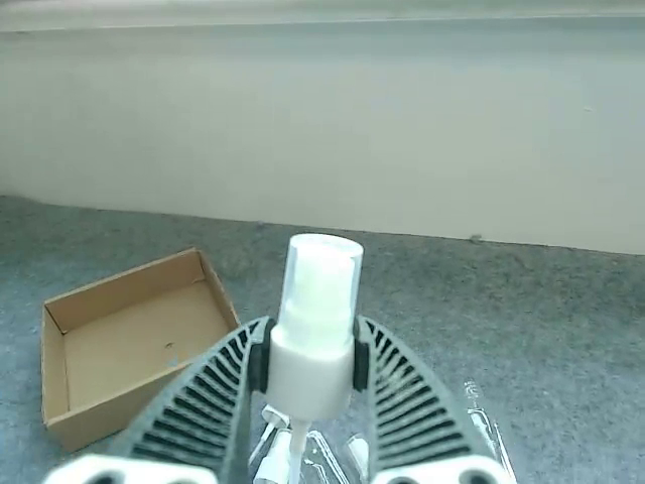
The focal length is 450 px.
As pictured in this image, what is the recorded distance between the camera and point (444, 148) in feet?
1.502

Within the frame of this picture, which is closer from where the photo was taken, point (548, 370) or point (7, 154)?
point (548, 370)

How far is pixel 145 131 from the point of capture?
1.774 ft

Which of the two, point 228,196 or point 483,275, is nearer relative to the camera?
point 483,275

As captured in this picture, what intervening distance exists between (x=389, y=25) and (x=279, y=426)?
0.346 meters

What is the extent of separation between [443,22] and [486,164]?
0.468 feet

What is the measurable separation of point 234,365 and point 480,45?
1.238 feet

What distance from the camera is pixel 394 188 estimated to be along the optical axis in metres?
0.501

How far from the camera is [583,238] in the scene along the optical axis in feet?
1.575

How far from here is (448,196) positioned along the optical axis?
0.489m

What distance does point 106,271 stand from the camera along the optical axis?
52.7 centimetres

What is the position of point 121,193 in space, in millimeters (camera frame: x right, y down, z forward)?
(-286, -66, 613)

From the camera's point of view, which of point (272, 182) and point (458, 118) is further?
point (272, 182)

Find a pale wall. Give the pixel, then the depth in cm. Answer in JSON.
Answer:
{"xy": [403, 121], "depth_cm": 45.2}

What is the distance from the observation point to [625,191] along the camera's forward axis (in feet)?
1.434

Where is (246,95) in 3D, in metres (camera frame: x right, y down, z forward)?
(-0.092, -0.155, 0.478)

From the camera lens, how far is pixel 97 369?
41.0 centimetres

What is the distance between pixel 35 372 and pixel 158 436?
1.384ft
